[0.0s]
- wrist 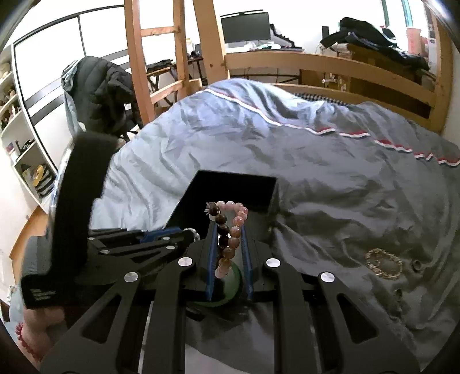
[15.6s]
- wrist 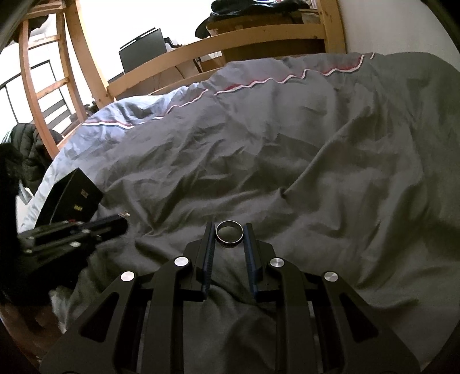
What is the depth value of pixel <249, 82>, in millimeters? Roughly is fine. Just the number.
341

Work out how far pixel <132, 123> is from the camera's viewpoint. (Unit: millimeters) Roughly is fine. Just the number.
434

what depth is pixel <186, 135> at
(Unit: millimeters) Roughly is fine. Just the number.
239

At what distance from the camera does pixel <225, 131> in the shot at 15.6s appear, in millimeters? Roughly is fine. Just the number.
234

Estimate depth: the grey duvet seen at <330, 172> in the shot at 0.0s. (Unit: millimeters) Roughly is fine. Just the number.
276

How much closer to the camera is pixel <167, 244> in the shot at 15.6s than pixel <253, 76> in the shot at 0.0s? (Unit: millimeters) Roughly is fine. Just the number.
1469

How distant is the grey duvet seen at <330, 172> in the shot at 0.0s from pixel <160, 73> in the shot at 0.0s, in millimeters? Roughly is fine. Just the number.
1820

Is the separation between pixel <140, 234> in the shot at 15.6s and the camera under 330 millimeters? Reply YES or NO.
YES

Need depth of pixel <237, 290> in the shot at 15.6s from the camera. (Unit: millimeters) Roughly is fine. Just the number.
107

